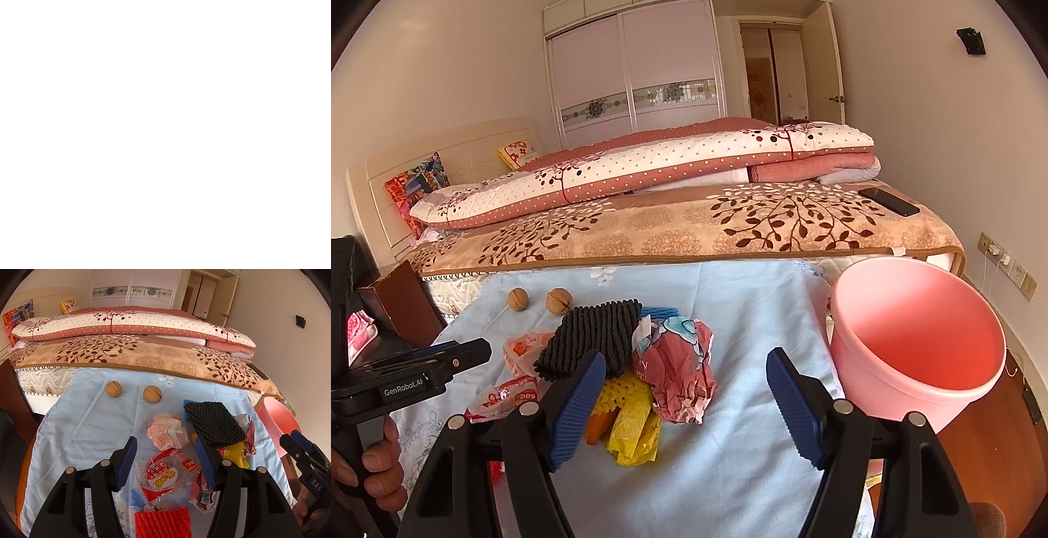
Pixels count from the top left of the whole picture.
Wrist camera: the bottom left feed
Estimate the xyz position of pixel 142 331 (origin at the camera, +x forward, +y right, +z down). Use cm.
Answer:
(53.8, -11.1, -36.0)

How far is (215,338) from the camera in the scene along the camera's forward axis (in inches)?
22.67

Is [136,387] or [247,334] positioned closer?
[136,387]

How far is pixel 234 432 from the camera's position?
0.576 ft

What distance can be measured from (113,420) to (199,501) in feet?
0.619

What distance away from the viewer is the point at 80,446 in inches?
6.38

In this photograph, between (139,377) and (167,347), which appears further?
(167,347)

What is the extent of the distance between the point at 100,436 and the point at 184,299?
12.070ft

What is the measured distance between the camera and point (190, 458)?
0.192 metres

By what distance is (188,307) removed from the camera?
8.628 ft

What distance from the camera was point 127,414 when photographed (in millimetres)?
232

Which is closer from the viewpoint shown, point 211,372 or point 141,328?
point 211,372

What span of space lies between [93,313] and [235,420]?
782 millimetres

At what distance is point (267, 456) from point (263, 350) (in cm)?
176.9

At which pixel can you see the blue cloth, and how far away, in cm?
(83,426), 18.7 cm

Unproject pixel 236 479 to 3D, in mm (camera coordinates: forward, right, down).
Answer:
(56, 41, 43)

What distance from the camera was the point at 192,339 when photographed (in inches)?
23.45

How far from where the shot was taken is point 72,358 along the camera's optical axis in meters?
0.354
